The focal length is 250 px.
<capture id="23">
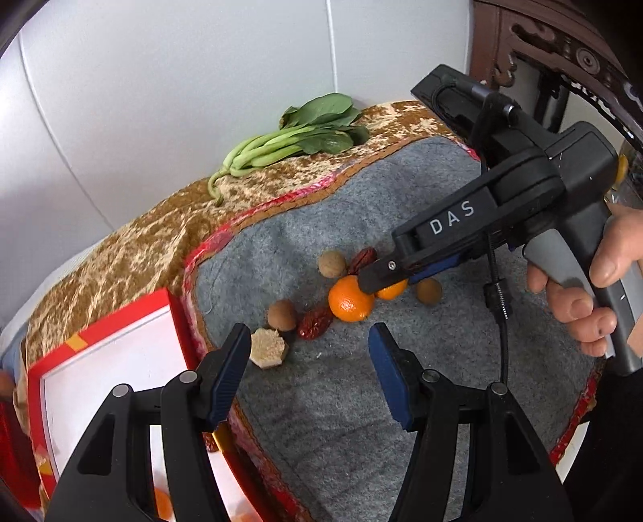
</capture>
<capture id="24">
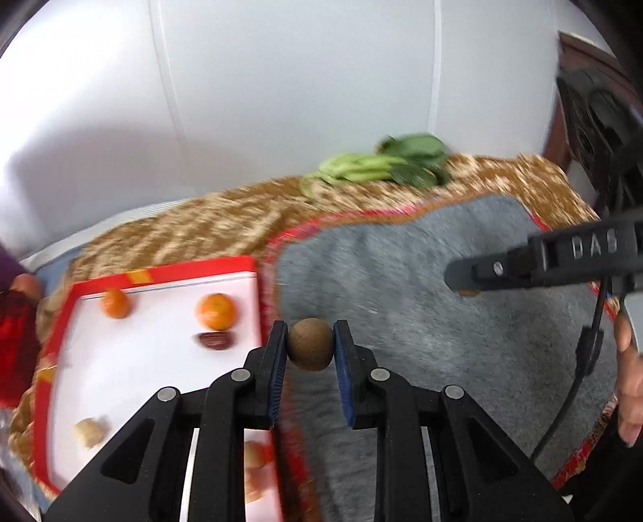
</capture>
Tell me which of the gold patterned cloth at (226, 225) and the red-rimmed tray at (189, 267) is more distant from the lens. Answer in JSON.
{"answer": "gold patterned cloth"}

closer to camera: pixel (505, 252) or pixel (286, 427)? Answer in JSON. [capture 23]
{"answer": "pixel (286, 427)"}

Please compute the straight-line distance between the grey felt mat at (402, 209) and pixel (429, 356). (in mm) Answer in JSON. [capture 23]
{"answer_mm": 140}

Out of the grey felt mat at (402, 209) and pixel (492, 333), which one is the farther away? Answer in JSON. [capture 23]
{"answer": "grey felt mat at (402, 209)"}

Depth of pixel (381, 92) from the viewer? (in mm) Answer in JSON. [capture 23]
{"answer_mm": 347}

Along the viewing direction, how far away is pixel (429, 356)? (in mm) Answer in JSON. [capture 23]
{"answer_mm": 156}

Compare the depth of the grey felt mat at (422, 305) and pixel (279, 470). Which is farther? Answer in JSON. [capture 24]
{"answer": "grey felt mat at (422, 305)"}

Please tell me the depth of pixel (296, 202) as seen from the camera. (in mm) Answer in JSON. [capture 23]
{"answer_mm": 248}

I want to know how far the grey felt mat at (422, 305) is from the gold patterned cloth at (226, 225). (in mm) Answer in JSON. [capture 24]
{"answer_mm": 246}

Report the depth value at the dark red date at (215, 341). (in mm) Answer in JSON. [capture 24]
{"answer_mm": 186}

